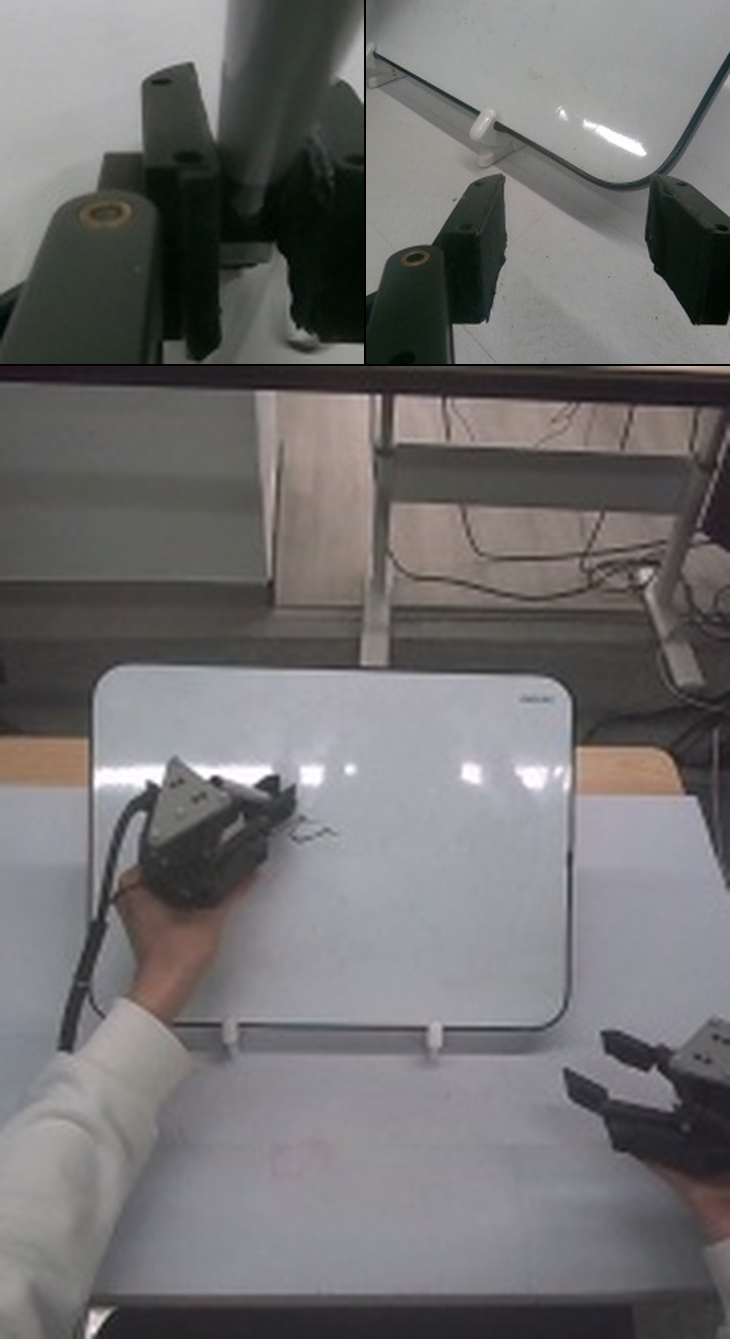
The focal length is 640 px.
Q1. Depth difference? pixel (190,22) vs. pixel (42,214).
A1. 0.028 m

Q2. Depth difference? pixel (30,241) vs. pixel (149,291).
A2. 0.041 m

Q3. Range to pixel (45,306)?
A3. 0.063 m

Q4. So how far away from us is pixel (318,321) in this picture?
A4. 0.090 m

Q5. Depth estimate for pixel (291,255), please.
A5. 0.095 m

